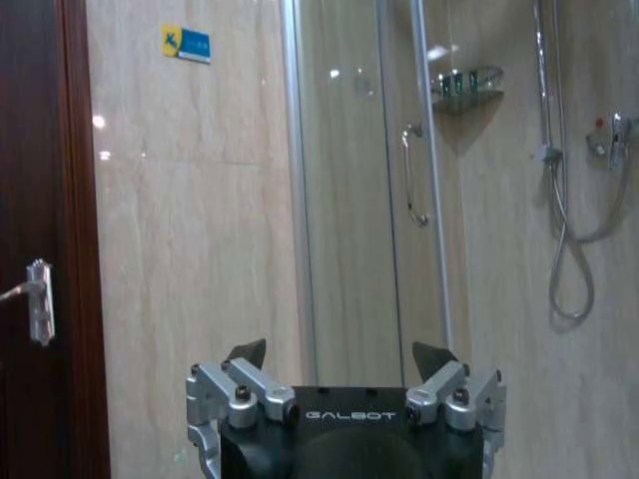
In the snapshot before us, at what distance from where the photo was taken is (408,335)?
2.206 feet

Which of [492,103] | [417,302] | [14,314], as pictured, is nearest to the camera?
[417,302]

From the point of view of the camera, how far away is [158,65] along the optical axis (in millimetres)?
826

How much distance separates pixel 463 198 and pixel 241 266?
1019 mm

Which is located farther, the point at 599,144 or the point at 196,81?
the point at 599,144

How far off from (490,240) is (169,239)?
1197 millimetres

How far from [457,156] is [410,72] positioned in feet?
2.928

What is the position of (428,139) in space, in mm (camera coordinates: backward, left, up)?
(-642, -208, 154)

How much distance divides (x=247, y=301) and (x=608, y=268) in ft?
3.734

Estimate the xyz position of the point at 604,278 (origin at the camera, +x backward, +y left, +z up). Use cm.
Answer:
(-104.5, -90.9, -8.9)

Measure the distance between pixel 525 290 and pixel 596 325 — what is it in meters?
0.222

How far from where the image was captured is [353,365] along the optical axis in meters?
0.826

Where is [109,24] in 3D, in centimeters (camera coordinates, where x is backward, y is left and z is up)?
(-77.7, 51.6, 39.4)

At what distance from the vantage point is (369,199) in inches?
29.98

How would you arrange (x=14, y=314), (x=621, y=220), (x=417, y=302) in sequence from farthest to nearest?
1. (x=621, y=220)
2. (x=14, y=314)
3. (x=417, y=302)

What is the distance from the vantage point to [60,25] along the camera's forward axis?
0.718 m

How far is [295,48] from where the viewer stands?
3.300 feet

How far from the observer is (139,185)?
79.0cm

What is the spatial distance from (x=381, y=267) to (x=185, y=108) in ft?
1.960

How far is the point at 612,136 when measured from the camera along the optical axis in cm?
99.4

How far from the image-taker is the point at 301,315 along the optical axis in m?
0.976

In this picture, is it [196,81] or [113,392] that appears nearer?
[113,392]

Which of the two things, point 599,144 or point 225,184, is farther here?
point 599,144
